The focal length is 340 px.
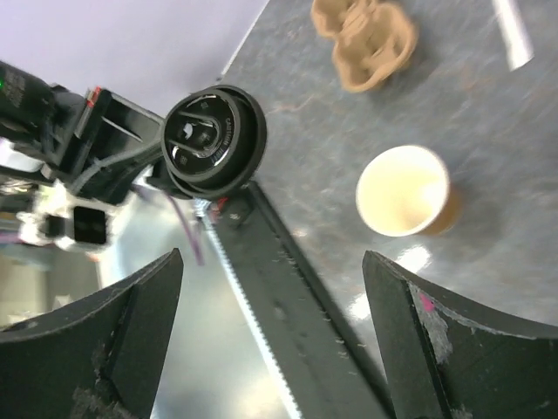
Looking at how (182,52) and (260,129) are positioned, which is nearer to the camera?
(260,129)

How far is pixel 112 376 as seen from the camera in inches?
3.30

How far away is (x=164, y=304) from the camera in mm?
122

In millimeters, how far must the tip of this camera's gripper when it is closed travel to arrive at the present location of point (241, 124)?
115

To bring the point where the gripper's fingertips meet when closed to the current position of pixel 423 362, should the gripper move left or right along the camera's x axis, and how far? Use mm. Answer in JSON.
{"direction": "right", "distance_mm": 40}

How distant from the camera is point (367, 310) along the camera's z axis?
42.4 centimetres

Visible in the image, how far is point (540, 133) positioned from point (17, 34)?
825mm

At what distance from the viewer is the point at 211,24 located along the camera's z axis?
0.752 metres

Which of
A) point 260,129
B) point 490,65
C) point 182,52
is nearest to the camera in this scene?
point 260,129

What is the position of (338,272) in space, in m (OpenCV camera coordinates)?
(0.083, 0.085, 0.463)

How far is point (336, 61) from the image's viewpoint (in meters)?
0.470

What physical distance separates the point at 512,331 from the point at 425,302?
0.087ft

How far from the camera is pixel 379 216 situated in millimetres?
340

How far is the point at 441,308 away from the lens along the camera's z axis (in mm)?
83

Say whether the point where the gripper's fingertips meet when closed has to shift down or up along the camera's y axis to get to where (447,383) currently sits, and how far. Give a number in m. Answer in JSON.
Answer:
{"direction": "down", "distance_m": 0.019}

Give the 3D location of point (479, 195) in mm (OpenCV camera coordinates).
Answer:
(217, -16, 362)

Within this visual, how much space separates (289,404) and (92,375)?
1.530 ft

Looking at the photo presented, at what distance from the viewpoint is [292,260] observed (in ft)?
1.715

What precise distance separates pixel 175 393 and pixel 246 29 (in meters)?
0.785

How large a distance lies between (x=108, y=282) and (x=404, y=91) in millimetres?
898

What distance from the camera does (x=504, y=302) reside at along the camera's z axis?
329mm

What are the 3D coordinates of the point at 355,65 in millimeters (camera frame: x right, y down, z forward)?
(108, -201, 470)

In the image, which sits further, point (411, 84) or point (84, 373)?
point (411, 84)

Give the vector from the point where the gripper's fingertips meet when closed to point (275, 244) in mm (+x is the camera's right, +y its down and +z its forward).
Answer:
(-2, 35, 402)

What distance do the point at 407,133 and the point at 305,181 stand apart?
167mm

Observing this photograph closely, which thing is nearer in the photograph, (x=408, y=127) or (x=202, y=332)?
(x=408, y=127)

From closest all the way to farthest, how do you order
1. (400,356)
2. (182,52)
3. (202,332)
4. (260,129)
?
1. (400,356)
2. (260,129)
3. (202,332)
4. (182,52)
